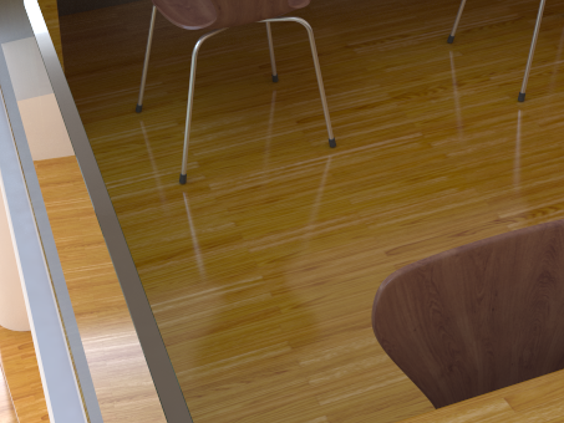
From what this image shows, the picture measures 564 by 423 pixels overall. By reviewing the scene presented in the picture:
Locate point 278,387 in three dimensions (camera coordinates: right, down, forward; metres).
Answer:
(-0.01, 0.34, 2.20)

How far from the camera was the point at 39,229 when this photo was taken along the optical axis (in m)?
2.54

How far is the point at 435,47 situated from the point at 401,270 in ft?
6.51

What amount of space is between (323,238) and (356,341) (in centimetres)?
34

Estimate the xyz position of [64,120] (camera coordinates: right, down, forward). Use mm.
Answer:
(-307, -128, 1536)

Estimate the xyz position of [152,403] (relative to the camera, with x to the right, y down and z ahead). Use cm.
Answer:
(-14, 20, 118)

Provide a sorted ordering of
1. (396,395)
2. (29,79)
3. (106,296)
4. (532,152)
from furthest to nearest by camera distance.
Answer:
1. (532,152)
2. (396,395)
3. (29,79)
4. (106,296)

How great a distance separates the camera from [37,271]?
2.71 m

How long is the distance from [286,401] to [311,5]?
1.68 meters

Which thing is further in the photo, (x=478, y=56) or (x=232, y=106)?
(x=478, y=56)

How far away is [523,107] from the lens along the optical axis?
3027 mm

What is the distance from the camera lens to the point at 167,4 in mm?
2670

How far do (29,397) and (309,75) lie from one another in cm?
360

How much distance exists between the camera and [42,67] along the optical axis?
169 centimetres

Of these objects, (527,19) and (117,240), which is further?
(527,19)

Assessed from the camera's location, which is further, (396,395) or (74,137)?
(396,395)

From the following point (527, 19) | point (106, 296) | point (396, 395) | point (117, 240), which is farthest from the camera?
point (527, 19)

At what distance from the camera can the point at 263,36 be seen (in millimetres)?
3341

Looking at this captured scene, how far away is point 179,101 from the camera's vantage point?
9.97ft

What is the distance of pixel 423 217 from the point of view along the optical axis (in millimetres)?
2638

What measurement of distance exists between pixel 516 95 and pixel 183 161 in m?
0.97

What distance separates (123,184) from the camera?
272 cm

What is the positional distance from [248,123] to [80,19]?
819 mm
